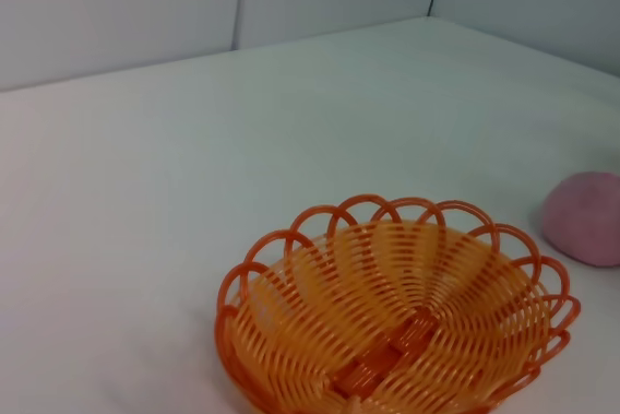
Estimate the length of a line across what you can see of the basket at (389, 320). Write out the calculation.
True size ≈ 14.6 cm
Edge pixels: (217, 309), (580, 309)
Apparent size = 580 - 217 = 363 px
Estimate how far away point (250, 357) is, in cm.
24.9
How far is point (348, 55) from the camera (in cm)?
67.0
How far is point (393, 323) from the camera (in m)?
0.303
